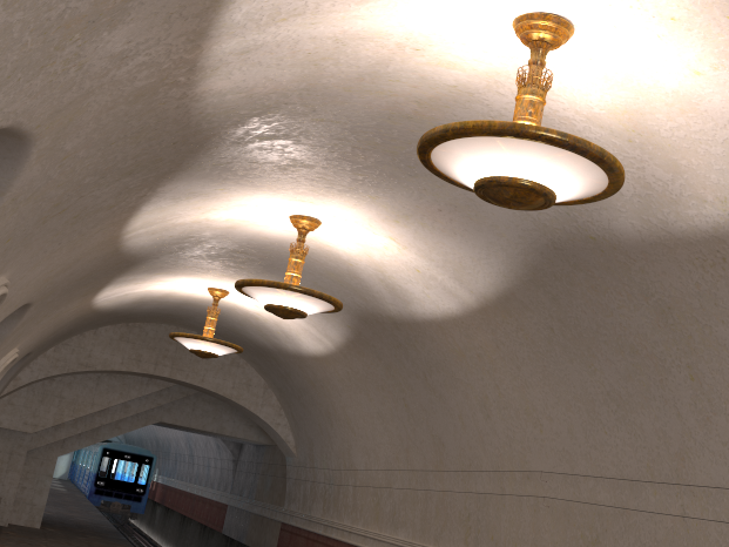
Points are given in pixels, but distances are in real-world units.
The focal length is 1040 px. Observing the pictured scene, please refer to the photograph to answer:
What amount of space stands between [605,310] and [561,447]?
2.02 meters

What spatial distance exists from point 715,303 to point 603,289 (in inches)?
44.2

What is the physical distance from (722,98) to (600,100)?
0.74 metres

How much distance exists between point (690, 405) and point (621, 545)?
169 cm

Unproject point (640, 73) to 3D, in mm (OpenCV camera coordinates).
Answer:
(1426, -1034, 5346)

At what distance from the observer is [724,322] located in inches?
262

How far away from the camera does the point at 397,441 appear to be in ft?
44.7

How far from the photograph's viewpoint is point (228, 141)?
708 cm

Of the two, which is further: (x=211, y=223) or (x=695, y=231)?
(x=211, y=223)

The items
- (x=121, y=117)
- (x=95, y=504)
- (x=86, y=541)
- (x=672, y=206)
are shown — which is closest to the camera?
(x=121, y=117)

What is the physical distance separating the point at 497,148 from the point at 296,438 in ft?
48.2

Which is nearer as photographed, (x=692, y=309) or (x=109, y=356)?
(x=692, y=309)

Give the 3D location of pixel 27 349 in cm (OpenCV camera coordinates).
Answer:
(-474, 107, 1483)

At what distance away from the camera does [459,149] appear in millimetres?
4809

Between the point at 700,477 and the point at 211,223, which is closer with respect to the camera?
the point at 700,477

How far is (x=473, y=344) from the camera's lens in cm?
1025

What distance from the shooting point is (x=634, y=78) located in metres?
5.41

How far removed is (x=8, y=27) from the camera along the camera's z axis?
3298 mm

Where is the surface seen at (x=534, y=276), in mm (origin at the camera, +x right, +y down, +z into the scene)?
(1372, 24, 8341)

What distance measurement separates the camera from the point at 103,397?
62.5 feet

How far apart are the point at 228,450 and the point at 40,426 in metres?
7.33

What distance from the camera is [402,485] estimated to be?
13608 millimetres

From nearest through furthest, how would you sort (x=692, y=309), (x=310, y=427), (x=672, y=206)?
(x=672, y=206) < (x=692, y=309) < (x=310, y=427)
